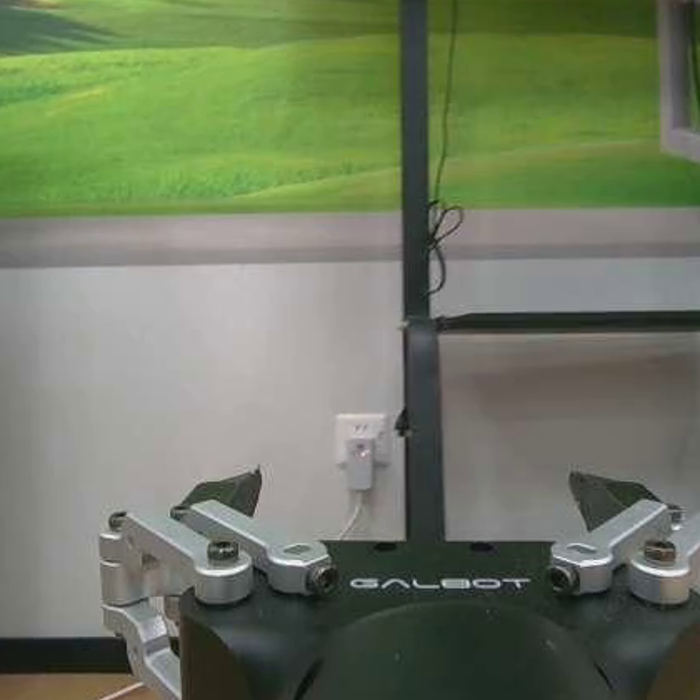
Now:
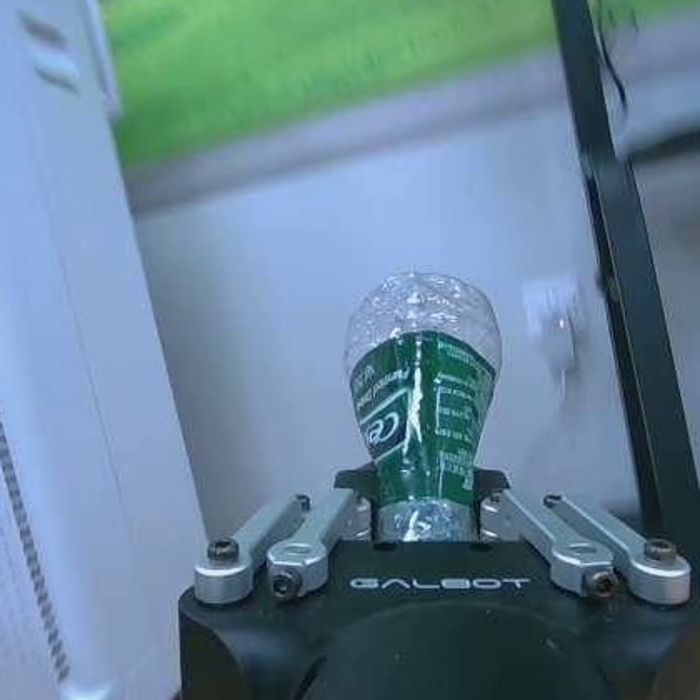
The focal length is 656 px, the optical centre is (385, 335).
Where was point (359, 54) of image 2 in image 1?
[230, 173]
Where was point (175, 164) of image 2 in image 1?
[23, 226]
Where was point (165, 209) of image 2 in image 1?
[0, 266]
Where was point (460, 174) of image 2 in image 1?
[299, 301]
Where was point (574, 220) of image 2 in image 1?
[390, 363]
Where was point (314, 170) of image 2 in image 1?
[163, 266]
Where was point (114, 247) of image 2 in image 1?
out of view
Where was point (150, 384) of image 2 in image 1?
out of view
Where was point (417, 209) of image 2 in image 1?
[254, 323]
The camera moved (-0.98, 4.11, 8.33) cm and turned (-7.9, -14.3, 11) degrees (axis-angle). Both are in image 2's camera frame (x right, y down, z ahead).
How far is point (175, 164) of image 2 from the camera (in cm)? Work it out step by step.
Match in image 1: (23, 226)
Lens distortion: small
Without the rotation = (23, 226) rotated by (7.9, 14.3, -11) degrees = (187, 198)
Parallax in y = 198 − 164 = 34 px
Pixels from centre = 198 − 335 = -137 px
Depth = (focal length × move down − pixels from centre × move ahead) / parallax = (656 × 4.11 − (-137) × 8.33) / 34 = (2696.16 − (-1141.21)) / 34 = 3837.37 / 34 = 112.9 cm
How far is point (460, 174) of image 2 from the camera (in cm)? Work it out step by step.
Match in image 1: (299, 301)
Lens distortion: small
Without the rotation = (299, 301) rotated by (7.9, 14.3, -11) degrees = (449, 211)
Parallax in y = 211 − 174 = 37 px
Pixels from centre = 211 − 335 = -124 px
Depth = (focal length × move down − pixels from centre × move ahead) / parallax = (656 × 4.11 − (-124) × 8.33) / 37 = (2696.16 − (-1032.92)) / 37 = 3729.08 / 37 = 100.8 cm
